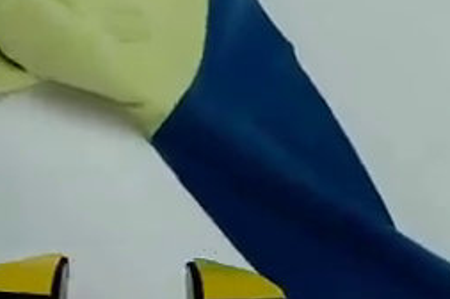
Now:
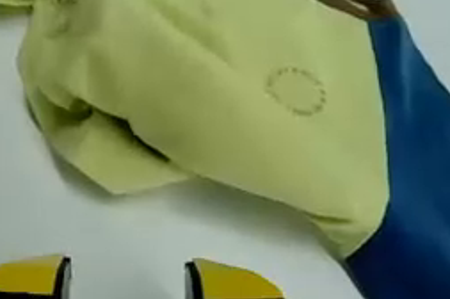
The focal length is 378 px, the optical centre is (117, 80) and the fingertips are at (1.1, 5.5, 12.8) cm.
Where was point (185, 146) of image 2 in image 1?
[39, 62]
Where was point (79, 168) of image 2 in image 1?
out of view
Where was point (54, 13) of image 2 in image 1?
out of view
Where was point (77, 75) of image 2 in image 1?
out of view
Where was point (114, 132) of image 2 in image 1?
out of view
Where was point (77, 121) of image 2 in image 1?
out of view
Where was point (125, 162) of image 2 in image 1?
out of view
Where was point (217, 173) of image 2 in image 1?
[56, 75]
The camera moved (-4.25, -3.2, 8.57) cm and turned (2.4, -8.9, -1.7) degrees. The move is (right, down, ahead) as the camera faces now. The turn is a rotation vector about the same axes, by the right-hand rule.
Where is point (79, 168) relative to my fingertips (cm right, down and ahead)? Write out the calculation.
In image 1: out of view, so can't triangulate
Depth by eye ≈ 16.1 cm
Right of the camera = (x − centre x) × depth / focal length = (79 − 117) × 16.1 / 378 = -1.6 cm
Down from the camera = (y − centre y) × depth / focal length = (168 − 80) × 16.1 / 378 = 3.7 cm
From the fingertips = (right, down, depth) − fingertips = (-1.6, 3.7, 16.1) − (1.1, 5.5, 12.8) = (-2.7, -1.8, 3.3) cm
Between the fingers? no
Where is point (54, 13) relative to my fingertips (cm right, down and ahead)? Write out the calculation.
In image 1: out of view, so can't triangulate
Depth by eye ≈ 22.7 cm
Right of the camera = (x − centre x) × depth / focal length = (54 − 117) × 22.7 / 378 = -3.8 cm
Down from the camera = (y − centre y) × depth / focal length = (13 − 80) × 22.7 / 378 = -4.0 cm
From the fingertips = (right, down, depth) − fingertips = (-3.8, -4.0, 22.7) − (1.1, 5.5, 12.8) = (-4.9, -9.5, 9.9) cm
Between the fingers? no
